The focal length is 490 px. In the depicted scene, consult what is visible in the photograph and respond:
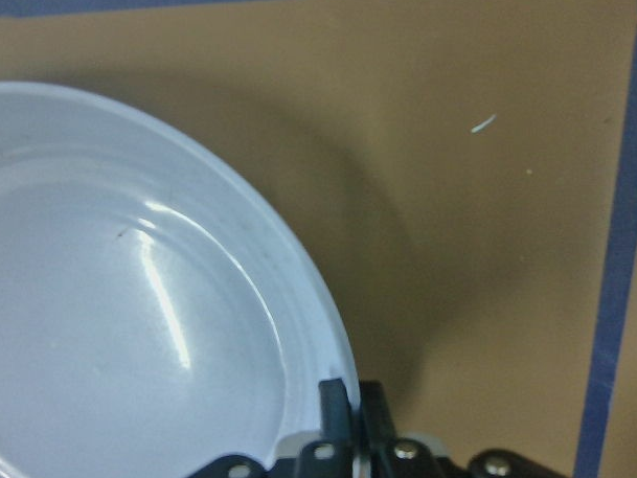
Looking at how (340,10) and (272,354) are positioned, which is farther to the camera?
(272,354)

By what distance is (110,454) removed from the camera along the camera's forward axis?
0.668 feet

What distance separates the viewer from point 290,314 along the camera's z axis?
176 mm

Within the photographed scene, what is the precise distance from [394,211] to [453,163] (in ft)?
0.08

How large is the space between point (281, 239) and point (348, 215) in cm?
2.4

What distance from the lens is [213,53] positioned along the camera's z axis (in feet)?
0.49

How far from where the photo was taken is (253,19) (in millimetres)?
147

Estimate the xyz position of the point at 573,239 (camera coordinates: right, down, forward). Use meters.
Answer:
(0.085, 0.000, 0.162)

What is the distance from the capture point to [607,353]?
0.17 metres

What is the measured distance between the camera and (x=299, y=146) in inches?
6.22

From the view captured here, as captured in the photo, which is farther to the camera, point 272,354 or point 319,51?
point 272,354

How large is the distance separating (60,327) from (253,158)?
104mm

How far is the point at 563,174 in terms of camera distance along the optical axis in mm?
156

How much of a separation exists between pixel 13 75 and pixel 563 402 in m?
0.22

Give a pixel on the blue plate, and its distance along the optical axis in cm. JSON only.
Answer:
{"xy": [135, 299], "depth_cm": 18.3}

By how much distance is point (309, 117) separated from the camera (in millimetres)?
155

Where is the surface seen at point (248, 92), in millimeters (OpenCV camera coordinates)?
(-22, -46, 154)
